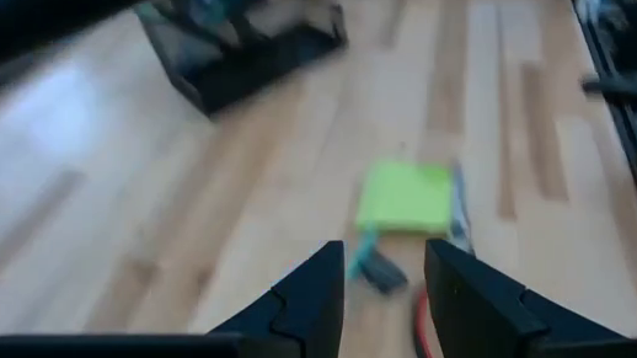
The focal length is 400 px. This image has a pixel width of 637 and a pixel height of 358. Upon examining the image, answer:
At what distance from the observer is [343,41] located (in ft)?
1.71

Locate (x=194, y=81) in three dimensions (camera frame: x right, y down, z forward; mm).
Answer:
(-142, -113, 478)

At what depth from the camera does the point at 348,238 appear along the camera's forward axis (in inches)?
12.45

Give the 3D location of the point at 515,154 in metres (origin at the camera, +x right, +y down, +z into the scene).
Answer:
(0.183, -0.023, 0.354)

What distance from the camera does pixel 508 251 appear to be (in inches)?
11.31

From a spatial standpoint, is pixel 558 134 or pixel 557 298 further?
pixel 558 134

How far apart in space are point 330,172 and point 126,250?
18.3cm

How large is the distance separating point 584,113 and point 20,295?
1.718 ft

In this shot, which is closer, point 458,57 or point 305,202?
point 305,202

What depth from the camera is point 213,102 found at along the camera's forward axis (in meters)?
0.45

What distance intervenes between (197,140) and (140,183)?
7.1 centimetres

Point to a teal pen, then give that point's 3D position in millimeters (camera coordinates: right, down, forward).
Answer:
(360, 257), at (33, 60, 299)

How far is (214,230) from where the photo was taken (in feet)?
1.12

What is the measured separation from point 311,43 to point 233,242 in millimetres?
304

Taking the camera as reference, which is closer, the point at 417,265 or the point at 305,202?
the point at 417,265

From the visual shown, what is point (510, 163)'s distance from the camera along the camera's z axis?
0.35 meters

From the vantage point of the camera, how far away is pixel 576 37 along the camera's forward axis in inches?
18.82

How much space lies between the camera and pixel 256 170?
1.261 feet
